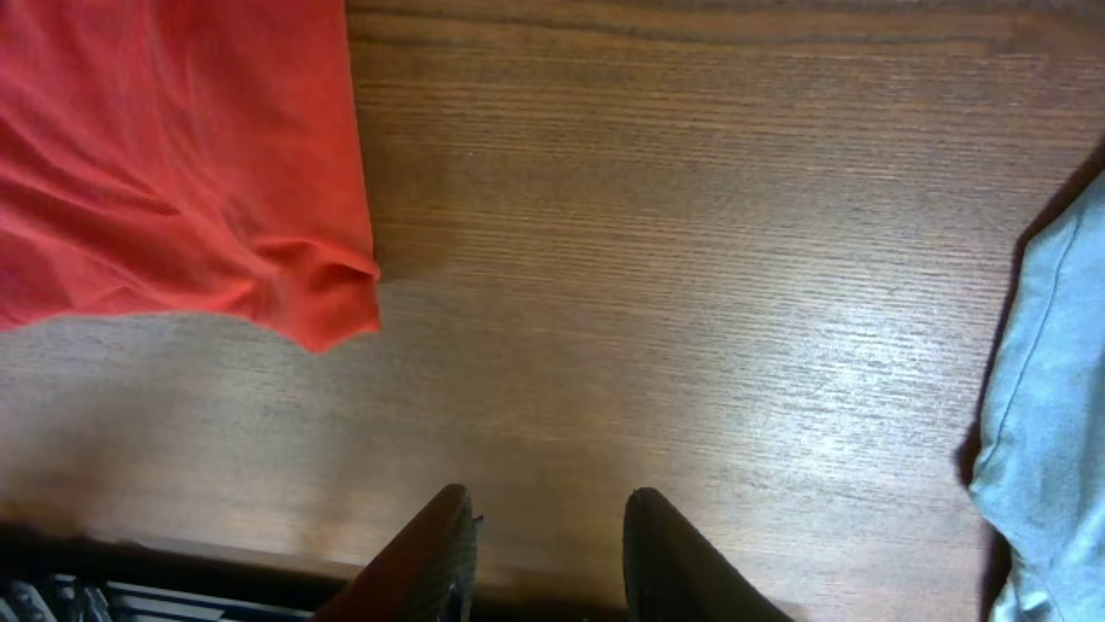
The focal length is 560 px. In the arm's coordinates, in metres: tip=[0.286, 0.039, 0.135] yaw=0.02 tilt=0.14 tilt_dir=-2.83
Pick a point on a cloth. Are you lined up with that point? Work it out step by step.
Cloth: at (1038, 486)
Going straight down, the gripper lands at: (598, 233)
Offset right in the picture: about 0.188 m
Offset up in the picture: about -0.095 m
Picture right, in the arm's axes = (cos(yaw), sin(yaw)) = (cos(0.02), sin(0.02)) = (1.000, 0.020)
Picture up, in the arm's axes = (-sin(yaw), cos(yaw)) = (-0.020, 1.000)
Move = offset right * picture right + offset up * picture up = 0.188 * (1.000, 0.020) + (-0.095) * (-0.020, 1.000) = (0.190, -0.091) m
Target = tip + move = (0.286, 0.039) + (0.190, -0.091) = (0.476, -0.052) m
Distance to move = sqrt(0.190^2 + (-0.091)^2) = 0.211 m
Lined up (within 0.02 m)? 0.211 >= 0.02, so no
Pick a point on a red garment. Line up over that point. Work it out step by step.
Red garment: at (185, 206)
Going straight down, the gripper lands at: (598, 233)
Offset right in the picture: about -0.175 m
Offset up in the picture: about 0.005 m
Picture right, in the arm's axes = (cos(yaw), sin(yaw)) = (cos(0.02), sin(0.02)) = (1.000, 0.020)
Picture up, in the arm's axes = (-sin(yaw), cos(yaw)) = (-0.020, 1.000)
Move = offset right * picture right + offset up * picture up = -0.175 * (1.000, 0.020) + 0.005 * (-0.020, 1.000) = (-0.175, 0.002) m
Target = tip + move = (0.286, 0.039) + (-0.175, 0.002) = (0.111, 0.041) m
Distance to move = sqrt((-0.175)^2 + 0.002^2) = 0.175 m
Lined up before the move (within 0.02 m)? 0.175 >= 0.02, so no
